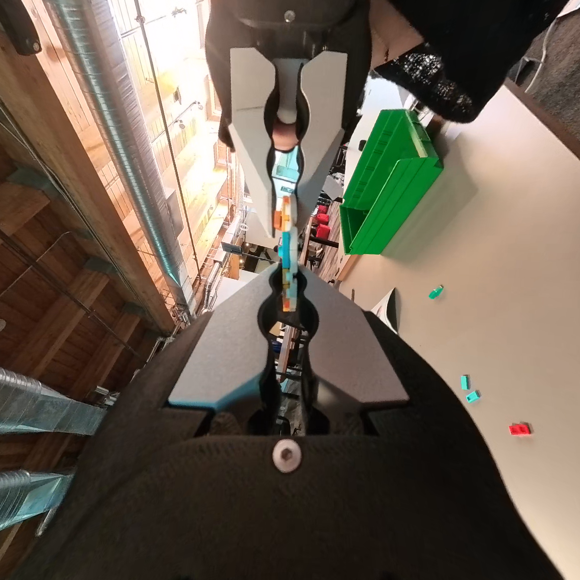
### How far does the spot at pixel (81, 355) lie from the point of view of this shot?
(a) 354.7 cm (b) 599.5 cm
a

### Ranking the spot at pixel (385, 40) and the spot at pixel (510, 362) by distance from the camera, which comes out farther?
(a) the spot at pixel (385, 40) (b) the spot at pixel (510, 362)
b

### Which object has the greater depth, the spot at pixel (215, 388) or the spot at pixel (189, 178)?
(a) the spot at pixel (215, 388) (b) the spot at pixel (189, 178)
b

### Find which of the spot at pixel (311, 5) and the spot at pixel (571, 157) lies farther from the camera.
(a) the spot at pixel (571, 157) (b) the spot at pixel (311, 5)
a

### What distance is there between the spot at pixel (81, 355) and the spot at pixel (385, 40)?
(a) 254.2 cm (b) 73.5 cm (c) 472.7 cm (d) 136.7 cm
c

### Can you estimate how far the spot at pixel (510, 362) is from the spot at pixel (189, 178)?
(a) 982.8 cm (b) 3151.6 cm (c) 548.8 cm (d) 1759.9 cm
c

